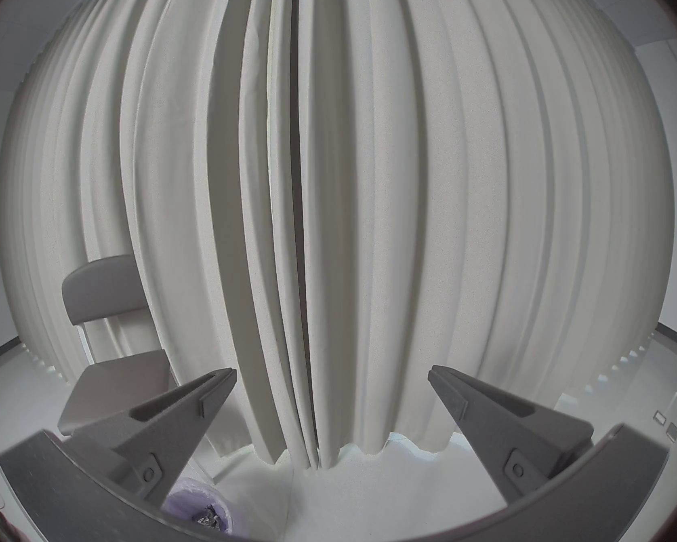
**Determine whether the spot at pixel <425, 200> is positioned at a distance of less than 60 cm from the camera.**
yes

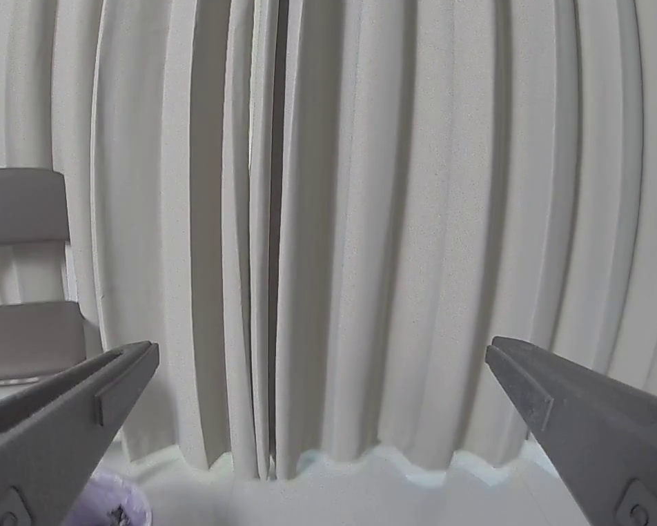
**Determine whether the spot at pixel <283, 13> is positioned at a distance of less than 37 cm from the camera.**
no

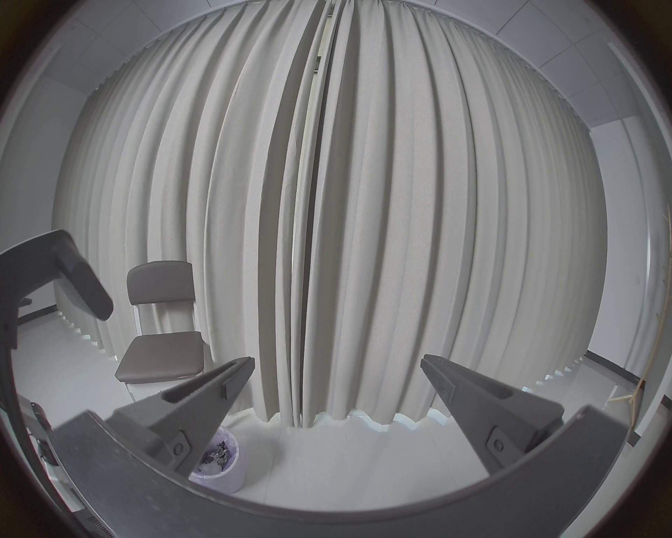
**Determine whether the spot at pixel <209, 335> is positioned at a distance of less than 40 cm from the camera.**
no

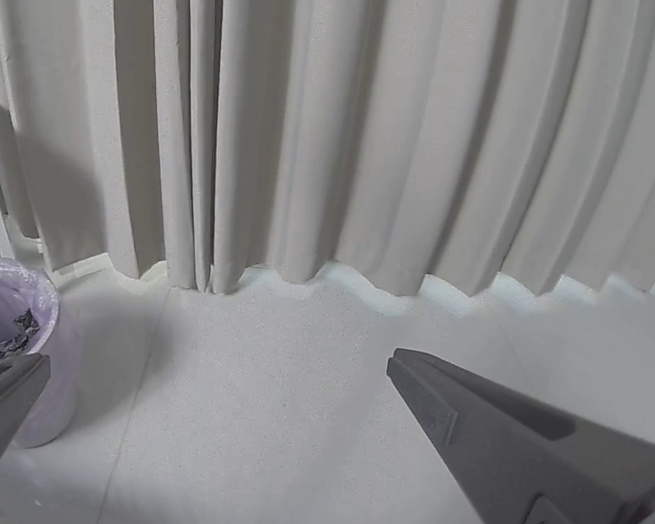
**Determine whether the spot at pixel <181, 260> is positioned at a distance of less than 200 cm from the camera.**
yes

